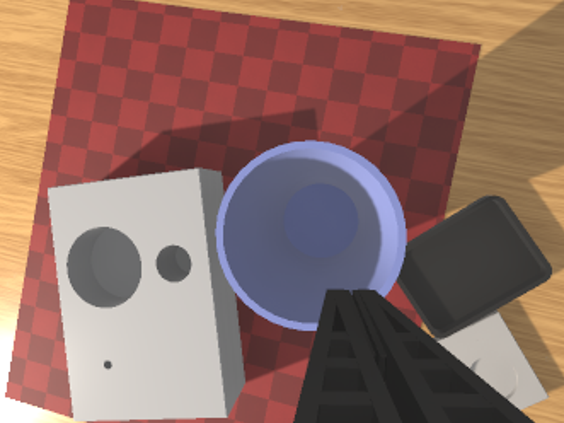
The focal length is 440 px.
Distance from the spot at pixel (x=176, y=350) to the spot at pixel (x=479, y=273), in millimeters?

181

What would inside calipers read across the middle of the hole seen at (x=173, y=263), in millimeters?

21

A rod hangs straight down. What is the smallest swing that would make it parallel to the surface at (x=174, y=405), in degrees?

90

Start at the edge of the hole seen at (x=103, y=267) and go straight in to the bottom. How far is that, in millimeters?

25

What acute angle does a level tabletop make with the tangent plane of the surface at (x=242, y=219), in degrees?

84

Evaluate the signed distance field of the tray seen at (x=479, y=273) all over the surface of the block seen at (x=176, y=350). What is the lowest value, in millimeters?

97

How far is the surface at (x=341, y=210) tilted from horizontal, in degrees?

0

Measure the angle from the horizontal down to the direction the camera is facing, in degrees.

82

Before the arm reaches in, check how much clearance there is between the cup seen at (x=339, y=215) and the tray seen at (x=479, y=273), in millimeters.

19

